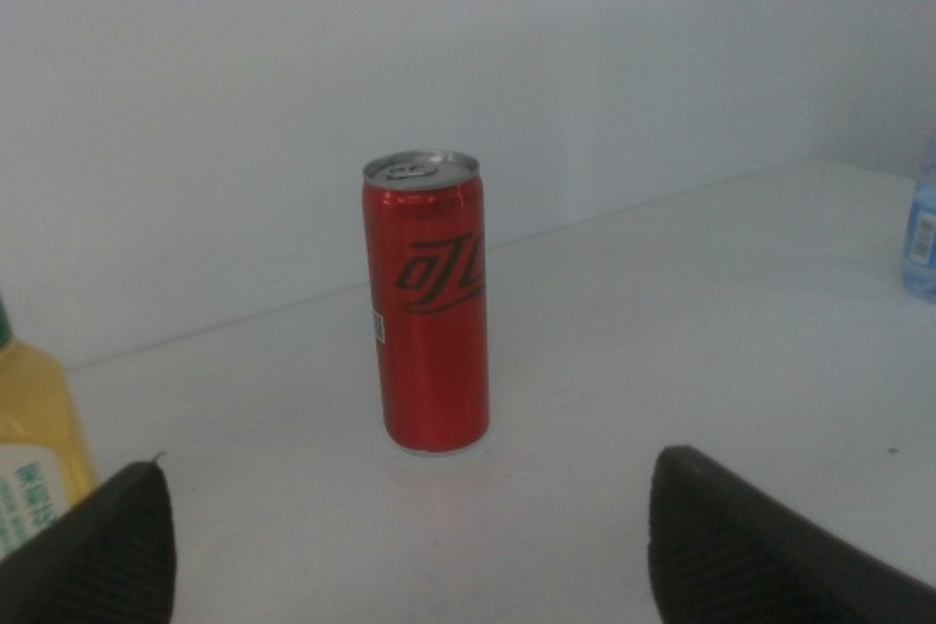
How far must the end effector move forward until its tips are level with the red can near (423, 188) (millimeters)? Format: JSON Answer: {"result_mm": 222}
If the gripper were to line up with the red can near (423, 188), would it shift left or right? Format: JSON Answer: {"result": "right"}
